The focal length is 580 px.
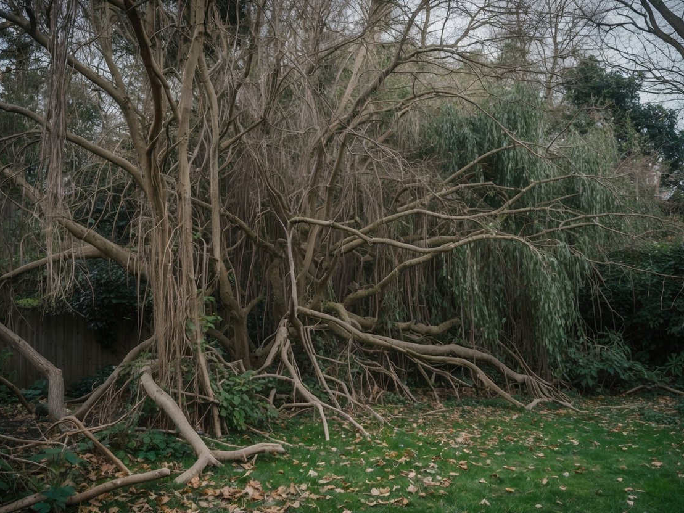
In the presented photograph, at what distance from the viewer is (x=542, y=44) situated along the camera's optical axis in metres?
7.23

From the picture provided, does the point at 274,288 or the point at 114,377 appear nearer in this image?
the point at 114,377

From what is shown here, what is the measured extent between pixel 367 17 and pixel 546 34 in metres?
2.37

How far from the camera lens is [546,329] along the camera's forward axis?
7798 millimetres

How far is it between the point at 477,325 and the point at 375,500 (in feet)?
15.5

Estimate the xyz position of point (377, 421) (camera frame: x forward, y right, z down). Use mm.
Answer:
(6297, 384, 1800)

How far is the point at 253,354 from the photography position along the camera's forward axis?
24.9ft

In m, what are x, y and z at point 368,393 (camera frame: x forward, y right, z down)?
(7.95, 0.37, 1.88)

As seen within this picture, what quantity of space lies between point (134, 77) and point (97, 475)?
174 inches

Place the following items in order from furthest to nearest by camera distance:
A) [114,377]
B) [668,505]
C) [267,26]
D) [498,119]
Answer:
1. [498,119]
2. [267,26]
3. [114,377]
4. [668,505]

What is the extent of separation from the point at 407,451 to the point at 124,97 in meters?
4.36

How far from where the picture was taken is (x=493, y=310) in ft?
26.5

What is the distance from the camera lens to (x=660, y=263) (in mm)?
9644

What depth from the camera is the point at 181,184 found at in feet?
18.1

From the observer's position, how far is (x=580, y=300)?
10.1 m

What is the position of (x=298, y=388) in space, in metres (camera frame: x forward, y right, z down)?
(6.32, -0.48, 1.44)

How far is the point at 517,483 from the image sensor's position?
4230 millimetres

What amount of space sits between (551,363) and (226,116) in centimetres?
565

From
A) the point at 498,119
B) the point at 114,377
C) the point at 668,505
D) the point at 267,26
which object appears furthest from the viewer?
the point at 498,119

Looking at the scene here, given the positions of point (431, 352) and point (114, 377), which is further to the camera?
point (431, 352)

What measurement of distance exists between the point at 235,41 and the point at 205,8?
663mm

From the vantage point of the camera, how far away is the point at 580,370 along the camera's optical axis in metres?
8.74
